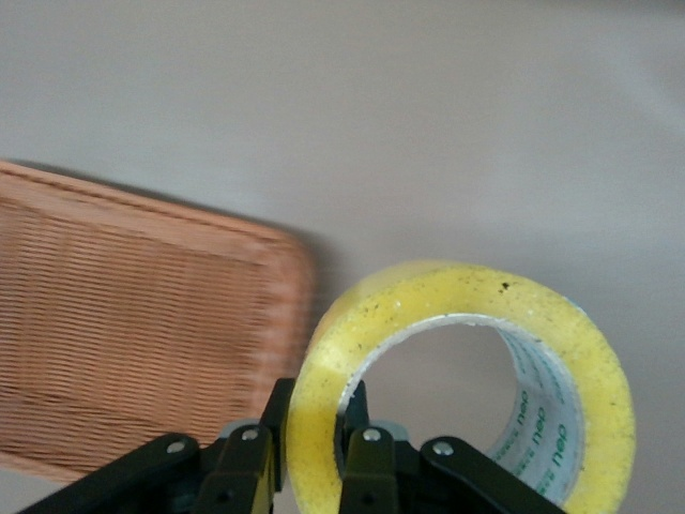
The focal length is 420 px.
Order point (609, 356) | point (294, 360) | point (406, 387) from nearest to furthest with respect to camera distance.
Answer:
point (609, 356), point (294, 360), point (406, 387)

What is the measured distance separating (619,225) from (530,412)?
282 millimetres

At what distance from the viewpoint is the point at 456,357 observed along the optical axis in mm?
381

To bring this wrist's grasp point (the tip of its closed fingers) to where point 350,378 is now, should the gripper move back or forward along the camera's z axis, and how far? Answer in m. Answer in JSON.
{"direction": "back", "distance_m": 0.036}

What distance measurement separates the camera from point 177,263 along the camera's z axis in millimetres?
372

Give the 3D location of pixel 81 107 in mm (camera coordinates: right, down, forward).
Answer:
(-238, -139, 370)

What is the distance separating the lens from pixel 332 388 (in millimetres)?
129

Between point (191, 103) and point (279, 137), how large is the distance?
8.5cm

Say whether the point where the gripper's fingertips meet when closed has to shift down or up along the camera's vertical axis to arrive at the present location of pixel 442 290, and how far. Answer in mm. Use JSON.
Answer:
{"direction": "up", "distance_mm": 53}

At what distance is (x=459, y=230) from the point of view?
372mm

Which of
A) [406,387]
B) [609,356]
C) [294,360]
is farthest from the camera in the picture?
[406,387]

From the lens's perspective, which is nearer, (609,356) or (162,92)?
(609,356)

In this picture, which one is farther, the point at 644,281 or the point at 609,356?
the point at 644,281

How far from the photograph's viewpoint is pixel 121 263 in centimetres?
37.4

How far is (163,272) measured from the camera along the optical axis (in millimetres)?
373

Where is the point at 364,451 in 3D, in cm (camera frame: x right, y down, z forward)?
(0.5, 5.1, 11.0)

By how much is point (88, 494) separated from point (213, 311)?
0.288 meters

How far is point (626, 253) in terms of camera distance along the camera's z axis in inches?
14.58

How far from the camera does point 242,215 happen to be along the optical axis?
37.4 centimetres

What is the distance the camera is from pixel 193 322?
0.376m

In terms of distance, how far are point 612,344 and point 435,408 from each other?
173 mm

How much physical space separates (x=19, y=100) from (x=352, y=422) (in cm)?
43.0

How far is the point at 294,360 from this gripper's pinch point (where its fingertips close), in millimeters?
194

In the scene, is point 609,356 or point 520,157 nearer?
point 609,356

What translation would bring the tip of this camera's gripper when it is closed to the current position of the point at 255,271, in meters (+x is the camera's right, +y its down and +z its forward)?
(-0.070, -0.054, 0.203)

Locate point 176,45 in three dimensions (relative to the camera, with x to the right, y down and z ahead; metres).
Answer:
(-0.151, -0.192, 0.365)

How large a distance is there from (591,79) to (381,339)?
14.18 inches
